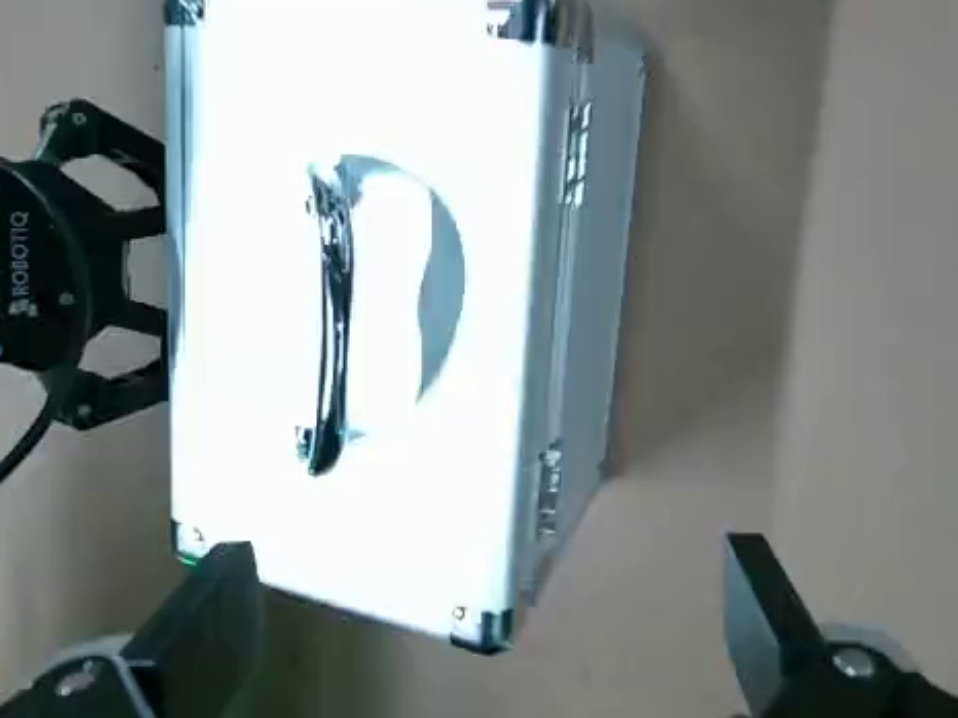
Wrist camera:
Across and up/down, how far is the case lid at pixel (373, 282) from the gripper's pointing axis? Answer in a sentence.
The alignment correction needed for the case lid at pixel (373, 282) in the gripper frame is 5.2 centimeters left and 3.3 centimeters up.

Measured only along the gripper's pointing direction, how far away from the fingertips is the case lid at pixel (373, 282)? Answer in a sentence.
Along the gripper's pointing direction, the case lid at pixel (373, 282) lies ahead of the fingertips by 13.4 centimeters.

